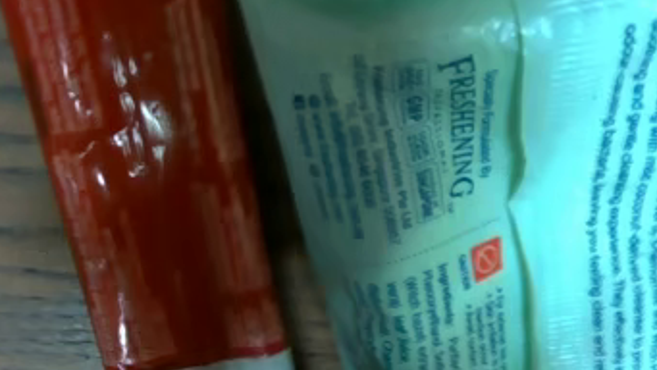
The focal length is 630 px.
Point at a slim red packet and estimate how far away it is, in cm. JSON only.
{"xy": [122, 124], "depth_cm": 8.7}
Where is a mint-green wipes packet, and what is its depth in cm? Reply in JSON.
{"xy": [584, 201], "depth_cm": 8.4}
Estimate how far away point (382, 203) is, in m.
0.08
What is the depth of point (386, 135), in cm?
7.9
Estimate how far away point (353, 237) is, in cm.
8.4
